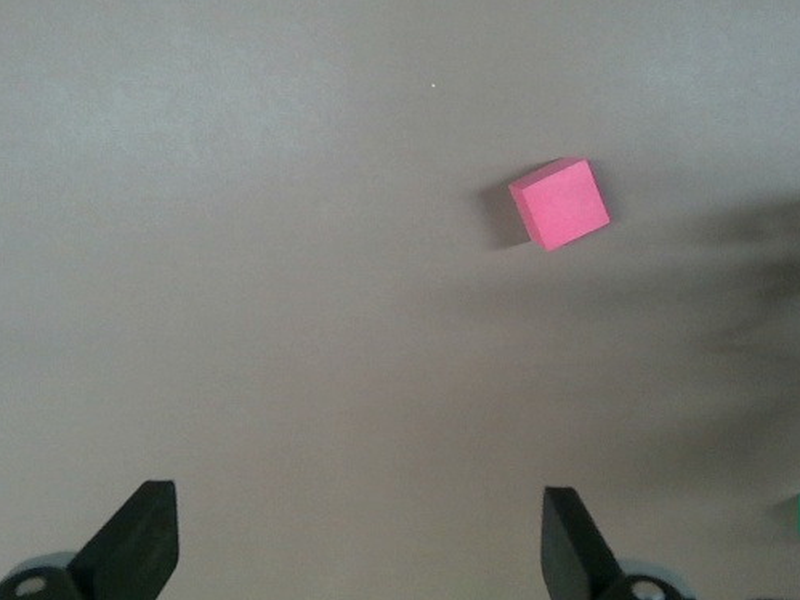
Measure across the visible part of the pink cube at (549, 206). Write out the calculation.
Actual size ≈ 6.6 cm
Edge pixels: (523, 218), (597, 187)
Size in the image = √((597 - 523)² + (218 - 187)²) = 80 px
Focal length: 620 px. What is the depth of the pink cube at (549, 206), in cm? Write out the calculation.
Depth = focal length × actual size / size in the image = 620 × 6.6 / 80 = 51.1 cm
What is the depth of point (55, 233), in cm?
58.4
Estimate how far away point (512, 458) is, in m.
0.64
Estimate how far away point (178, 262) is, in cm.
59.2
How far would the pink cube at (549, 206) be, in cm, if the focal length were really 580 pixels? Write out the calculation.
Depth = focal length × actual size / size in the image = 580 × 6.6 / 80 = 47.9 cm
